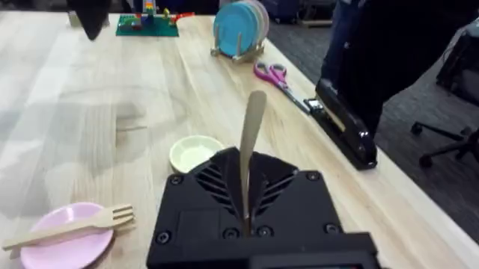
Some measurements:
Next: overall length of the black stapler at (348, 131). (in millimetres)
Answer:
161 millimeters
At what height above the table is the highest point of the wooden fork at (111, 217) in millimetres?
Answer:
19 millimeters
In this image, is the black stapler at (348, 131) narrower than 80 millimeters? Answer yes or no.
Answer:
Yes
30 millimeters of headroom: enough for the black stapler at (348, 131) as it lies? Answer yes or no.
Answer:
No
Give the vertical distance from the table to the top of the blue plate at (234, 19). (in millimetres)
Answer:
107 millimeters
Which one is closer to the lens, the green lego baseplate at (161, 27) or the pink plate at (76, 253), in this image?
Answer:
The pink plate
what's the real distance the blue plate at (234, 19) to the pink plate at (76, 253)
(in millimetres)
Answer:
546 millimeters
